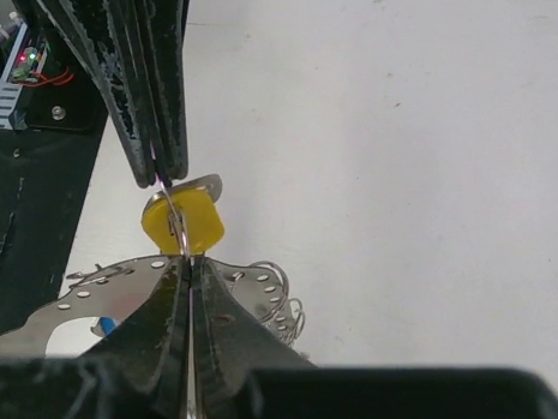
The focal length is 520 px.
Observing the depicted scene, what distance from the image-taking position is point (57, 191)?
0.453 metres

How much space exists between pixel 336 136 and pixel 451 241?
0.445 feet

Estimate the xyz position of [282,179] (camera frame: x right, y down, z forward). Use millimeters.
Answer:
(1, -27, 472)

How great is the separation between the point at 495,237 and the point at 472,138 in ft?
0.317

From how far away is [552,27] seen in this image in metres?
0.564

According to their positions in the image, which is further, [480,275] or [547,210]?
[547,210]

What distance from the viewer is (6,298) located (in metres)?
0.408

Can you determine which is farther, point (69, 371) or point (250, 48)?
point (250, 48)

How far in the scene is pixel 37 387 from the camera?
0.031m

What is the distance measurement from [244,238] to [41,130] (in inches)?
9.04

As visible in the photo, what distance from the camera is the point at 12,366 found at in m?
0.032

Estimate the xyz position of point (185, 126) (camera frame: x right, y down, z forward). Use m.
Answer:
(-0.025, -0.022, 0.135)

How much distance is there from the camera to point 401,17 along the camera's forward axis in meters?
0.563

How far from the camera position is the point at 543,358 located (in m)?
0.418

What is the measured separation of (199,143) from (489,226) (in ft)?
0.851

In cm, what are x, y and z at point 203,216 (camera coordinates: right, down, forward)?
(-2.4, 0.2, 15.8)

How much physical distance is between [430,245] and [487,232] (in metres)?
0.050

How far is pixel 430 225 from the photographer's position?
0.461 metres

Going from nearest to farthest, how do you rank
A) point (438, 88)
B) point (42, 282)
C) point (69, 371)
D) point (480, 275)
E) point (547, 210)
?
point (69, 371)
point (42, 282)
point (480, 275)
point (547, 210)
point (438, 88)

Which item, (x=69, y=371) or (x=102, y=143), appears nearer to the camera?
(x=69, y=371)

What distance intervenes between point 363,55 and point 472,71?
4.10 inches

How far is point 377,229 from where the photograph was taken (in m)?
0.456

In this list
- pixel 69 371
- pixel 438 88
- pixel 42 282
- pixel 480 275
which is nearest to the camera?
pixel 69 371
